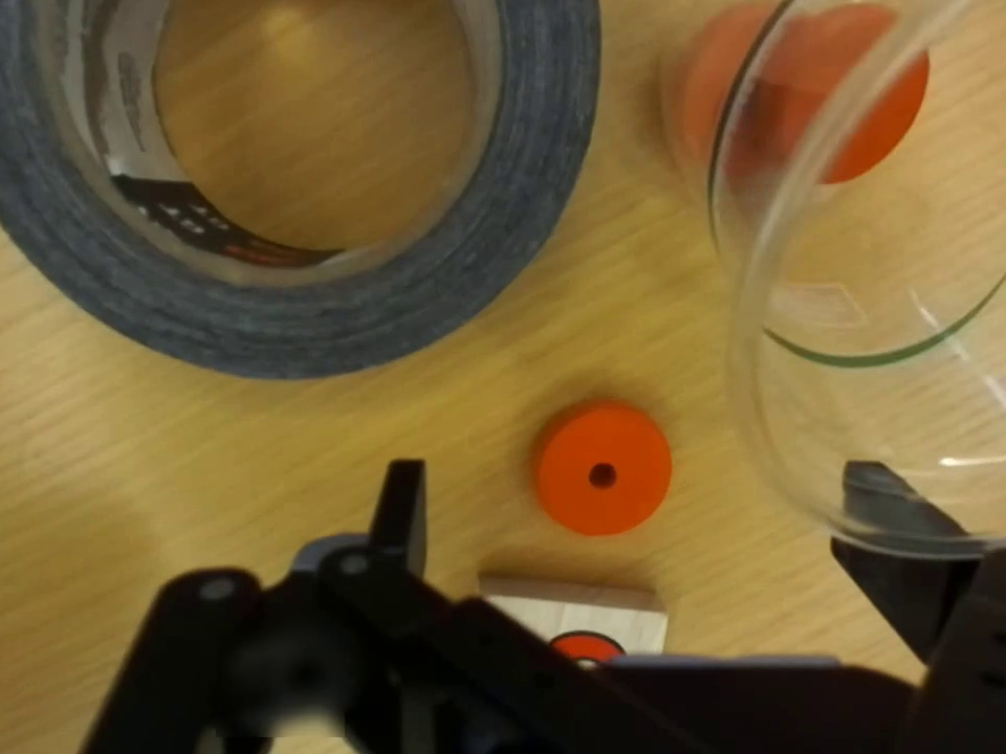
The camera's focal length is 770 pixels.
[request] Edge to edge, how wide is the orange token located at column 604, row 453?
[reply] 3.7 centimetres
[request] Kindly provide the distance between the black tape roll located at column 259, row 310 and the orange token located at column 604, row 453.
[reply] 9.7 centimetres
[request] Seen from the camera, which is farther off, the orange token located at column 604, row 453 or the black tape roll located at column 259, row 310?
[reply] The orange token
